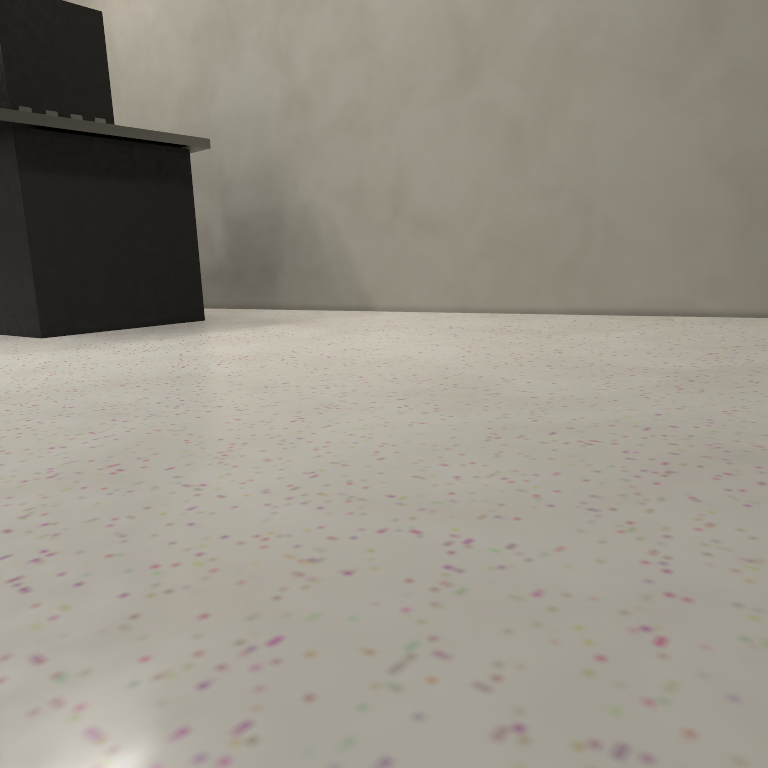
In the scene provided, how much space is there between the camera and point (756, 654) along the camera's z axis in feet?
1.431

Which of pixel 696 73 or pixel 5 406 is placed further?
pixel 696 73

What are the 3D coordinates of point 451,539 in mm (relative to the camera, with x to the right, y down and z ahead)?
(67, 154, 637)

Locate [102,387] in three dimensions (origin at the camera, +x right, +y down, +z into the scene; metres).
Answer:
(-0.697, 0.009, 1.592)

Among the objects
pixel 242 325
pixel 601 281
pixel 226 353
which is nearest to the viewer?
pixel 226 353

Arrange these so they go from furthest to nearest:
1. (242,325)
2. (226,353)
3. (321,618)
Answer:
(242,325) → (226,353) → (321,618)

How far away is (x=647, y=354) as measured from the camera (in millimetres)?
1758

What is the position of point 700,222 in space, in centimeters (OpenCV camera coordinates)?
(130.6, -66.6, 265.2)

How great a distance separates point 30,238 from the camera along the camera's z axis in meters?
2.897

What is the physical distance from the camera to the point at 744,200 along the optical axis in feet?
8.335

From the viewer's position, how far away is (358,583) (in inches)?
21.90

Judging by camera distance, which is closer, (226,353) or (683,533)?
(683,533)

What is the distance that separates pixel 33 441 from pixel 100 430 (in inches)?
4.19

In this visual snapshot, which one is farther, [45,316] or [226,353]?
[45,316]

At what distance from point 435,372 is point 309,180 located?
8.988 feet

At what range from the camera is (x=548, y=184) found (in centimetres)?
303.0

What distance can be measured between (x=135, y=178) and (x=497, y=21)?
6.347ft

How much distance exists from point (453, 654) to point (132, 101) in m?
5.538

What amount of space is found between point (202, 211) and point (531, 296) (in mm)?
2688

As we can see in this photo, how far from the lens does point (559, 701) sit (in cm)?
39.8

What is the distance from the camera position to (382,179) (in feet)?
11.916

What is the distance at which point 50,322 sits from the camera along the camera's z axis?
299.5 centimetres

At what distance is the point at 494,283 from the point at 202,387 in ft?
6.866
